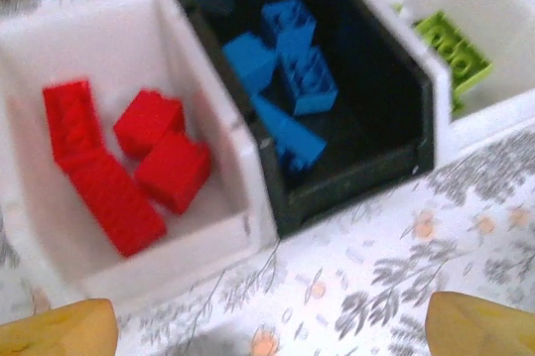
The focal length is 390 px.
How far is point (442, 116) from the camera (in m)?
0.25
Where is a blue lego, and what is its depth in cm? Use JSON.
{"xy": [287, 19], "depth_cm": 30.1}
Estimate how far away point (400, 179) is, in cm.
25.6
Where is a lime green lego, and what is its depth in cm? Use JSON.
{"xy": [470, 66], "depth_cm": 29.7}
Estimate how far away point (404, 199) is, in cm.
28.3
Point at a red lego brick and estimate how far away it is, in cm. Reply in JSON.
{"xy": [173, 174], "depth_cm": 23.9}
